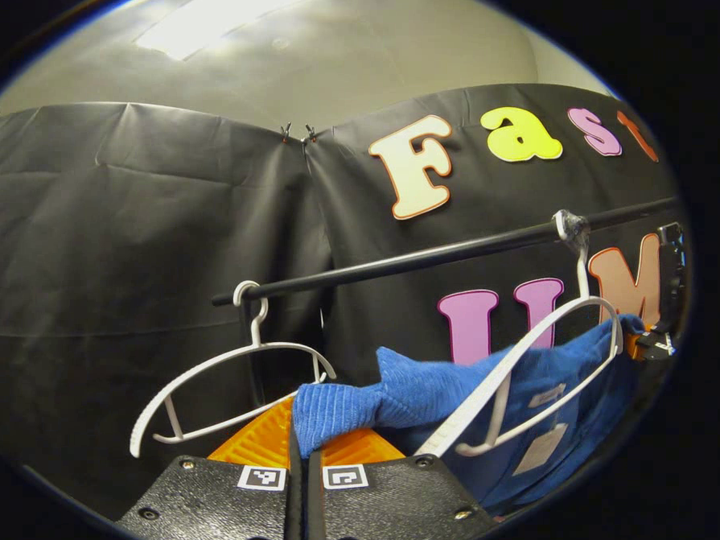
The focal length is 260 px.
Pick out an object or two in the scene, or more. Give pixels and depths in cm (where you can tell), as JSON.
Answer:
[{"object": "blue ribbed corduroy garment", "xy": [434, 385]}, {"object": "black horizontal clothes rail", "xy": [434, 257], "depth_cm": 22.6}, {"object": "white plastic hanger", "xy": [540, 370]}]

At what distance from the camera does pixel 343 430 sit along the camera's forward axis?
0.089m

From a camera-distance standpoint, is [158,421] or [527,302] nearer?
[158,421]

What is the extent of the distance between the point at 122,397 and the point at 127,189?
0.460 metres

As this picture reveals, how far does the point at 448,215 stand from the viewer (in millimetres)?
642

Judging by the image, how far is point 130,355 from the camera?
267 mm

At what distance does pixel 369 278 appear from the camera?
247 millimetres

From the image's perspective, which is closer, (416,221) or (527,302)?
(527,302)

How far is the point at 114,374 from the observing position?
230 mm

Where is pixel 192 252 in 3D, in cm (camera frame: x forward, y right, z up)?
(43.4, -33.1, 4.3)

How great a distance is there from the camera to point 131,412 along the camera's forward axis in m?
0.227

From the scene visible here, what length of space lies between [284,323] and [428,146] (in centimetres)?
69.1

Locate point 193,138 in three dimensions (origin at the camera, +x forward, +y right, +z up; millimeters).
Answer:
(522, -439, 433)

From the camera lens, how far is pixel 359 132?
0.815 meters

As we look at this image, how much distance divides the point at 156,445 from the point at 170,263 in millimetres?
397

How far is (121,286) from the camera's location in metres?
0.288

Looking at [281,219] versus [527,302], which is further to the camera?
[281,219]

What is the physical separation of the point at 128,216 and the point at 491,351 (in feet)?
2.840
